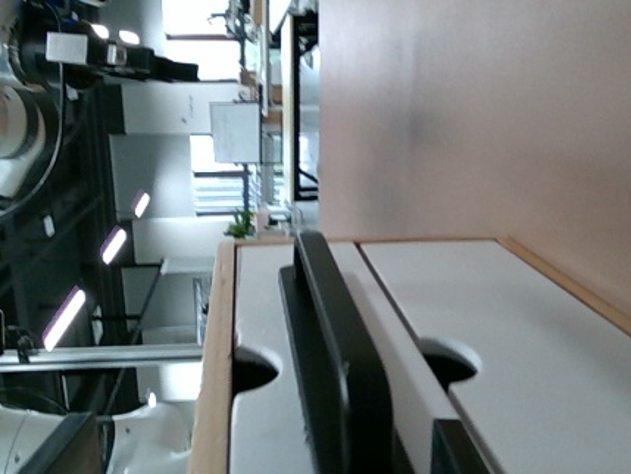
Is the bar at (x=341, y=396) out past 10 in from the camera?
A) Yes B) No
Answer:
B)
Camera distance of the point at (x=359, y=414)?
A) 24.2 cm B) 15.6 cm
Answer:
B)
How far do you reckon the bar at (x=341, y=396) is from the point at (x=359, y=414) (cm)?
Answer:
0.7 cm
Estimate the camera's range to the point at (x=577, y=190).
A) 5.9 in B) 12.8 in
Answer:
B)
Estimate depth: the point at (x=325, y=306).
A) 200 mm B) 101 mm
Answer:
A)
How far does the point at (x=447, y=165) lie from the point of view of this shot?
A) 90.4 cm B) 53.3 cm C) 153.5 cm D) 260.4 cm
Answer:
B)
